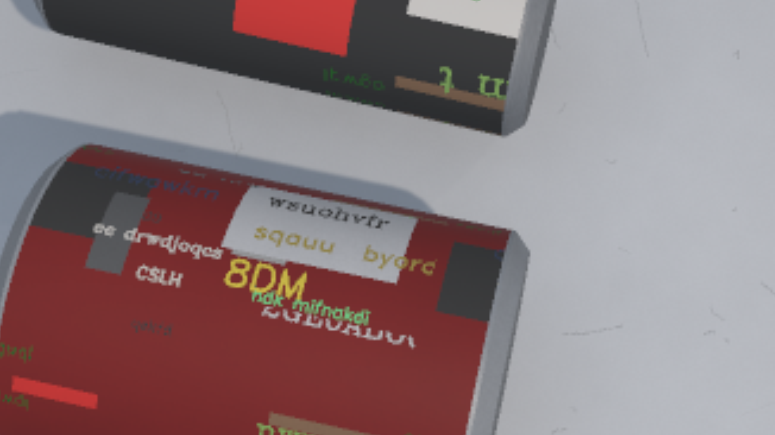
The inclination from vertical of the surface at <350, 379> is 67 degrees.
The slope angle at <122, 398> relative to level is 46 degrees.
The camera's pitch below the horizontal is 66 degrees.
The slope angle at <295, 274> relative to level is 7 degrees.
